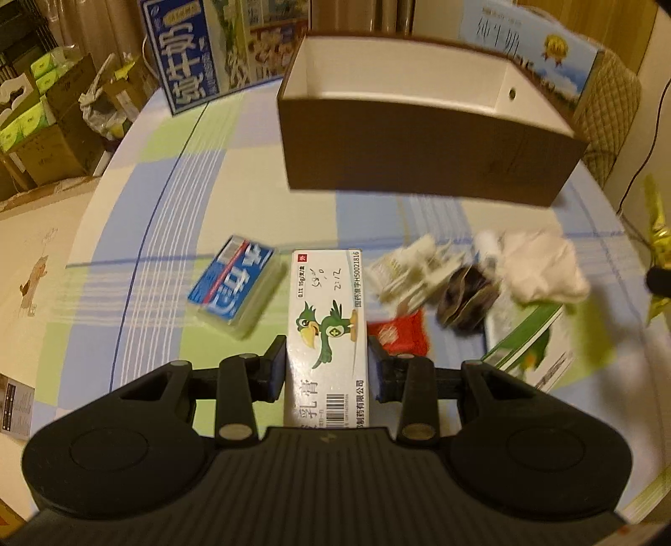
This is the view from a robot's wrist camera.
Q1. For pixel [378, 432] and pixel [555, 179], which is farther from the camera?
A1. pixel [555, 179]

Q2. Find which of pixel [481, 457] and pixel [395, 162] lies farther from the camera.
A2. pixel [395, 162]

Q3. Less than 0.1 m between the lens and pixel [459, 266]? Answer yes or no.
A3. no

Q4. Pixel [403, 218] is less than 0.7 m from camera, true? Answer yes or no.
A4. yes

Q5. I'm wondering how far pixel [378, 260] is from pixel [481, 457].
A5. 0.256 m

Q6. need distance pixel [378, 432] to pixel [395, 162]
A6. 0.288 m

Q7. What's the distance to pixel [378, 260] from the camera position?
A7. 0.300 m

